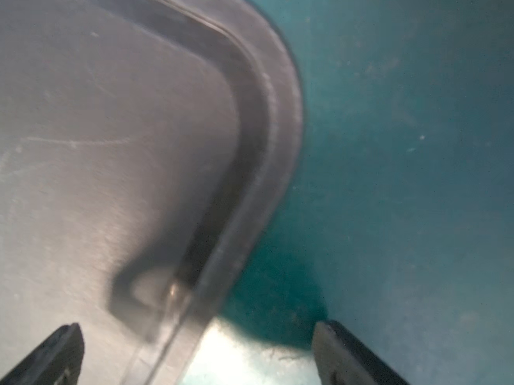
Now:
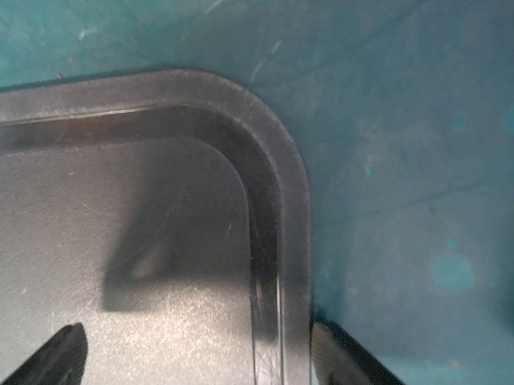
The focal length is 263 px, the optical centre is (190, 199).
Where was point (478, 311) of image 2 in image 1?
out of view
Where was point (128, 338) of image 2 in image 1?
out of view
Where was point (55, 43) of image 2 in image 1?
out of view
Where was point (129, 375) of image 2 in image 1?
out of view
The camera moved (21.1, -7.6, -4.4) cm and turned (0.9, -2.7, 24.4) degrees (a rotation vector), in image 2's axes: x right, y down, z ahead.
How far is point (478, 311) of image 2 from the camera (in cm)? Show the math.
Match in image 1: out of view, so can't triangulate
Estimated depth ~ 8.7 cm
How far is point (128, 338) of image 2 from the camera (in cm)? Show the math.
Match in image 1: out of view, so can't triangulate
Estimated depth ~ 10.8 cm
